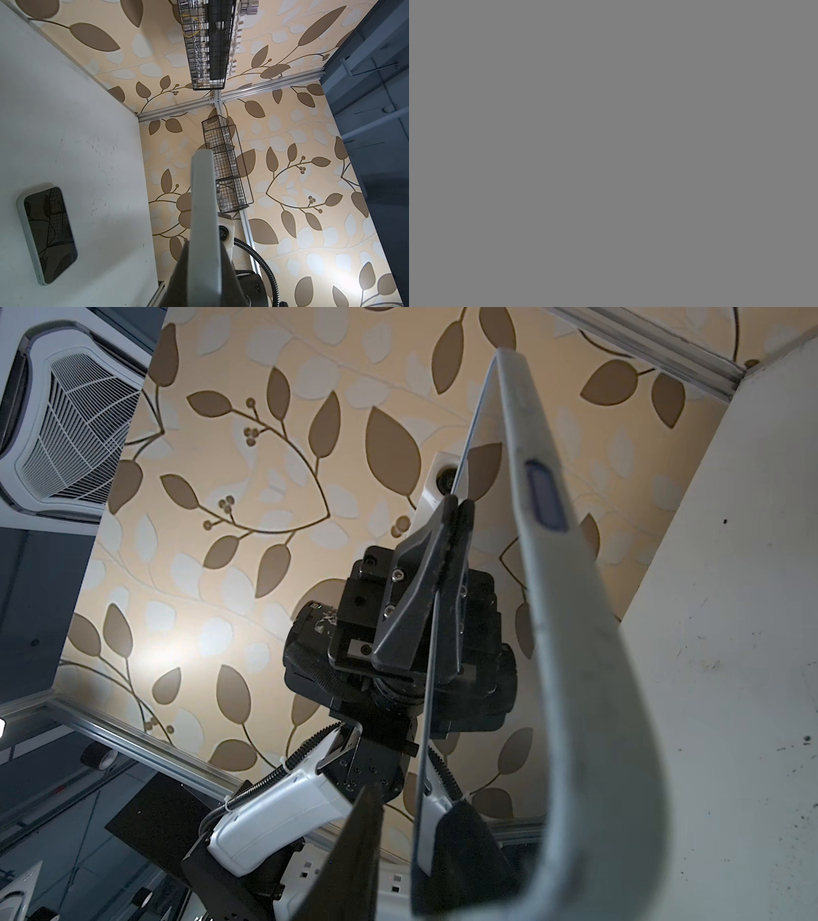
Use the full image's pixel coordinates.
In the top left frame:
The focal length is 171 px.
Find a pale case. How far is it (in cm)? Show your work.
Pixel: (46, 234)
Opposite edges: (36, 186), (59, 274)
Size in pixels = √((59 - 36)² + (274 - 186)²) = 91 px
Physical size ≈ 15.6 cm
Distance = focal length · physical size / size in pixels = 171 · 15.6 / 91 = 29.3 cm
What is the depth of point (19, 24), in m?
0.344
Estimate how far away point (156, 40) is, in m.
0.505
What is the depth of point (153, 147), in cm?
87.3
